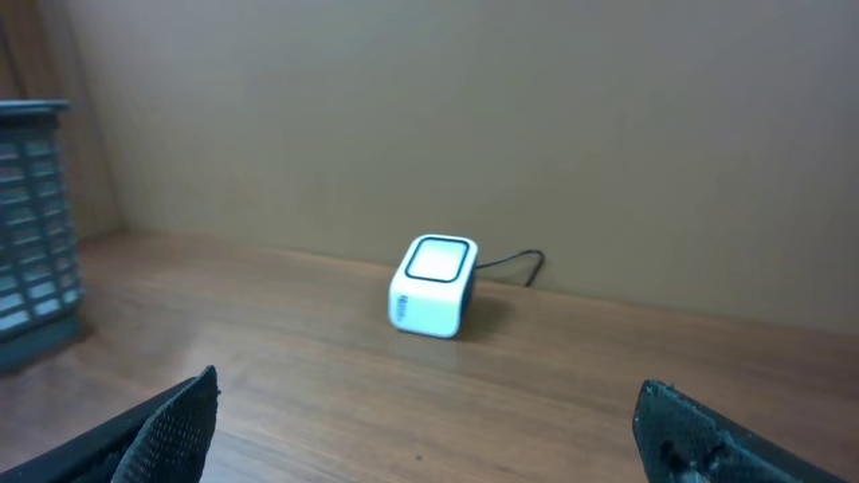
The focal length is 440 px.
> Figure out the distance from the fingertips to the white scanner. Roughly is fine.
About 44cm from the white scanner.
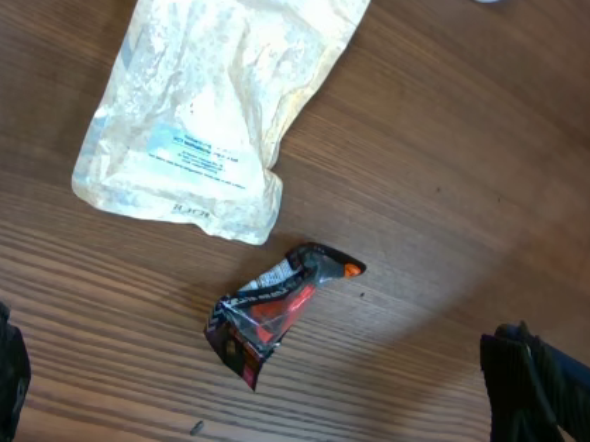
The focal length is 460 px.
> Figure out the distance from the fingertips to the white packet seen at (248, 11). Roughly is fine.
About 28cm from the white packet.
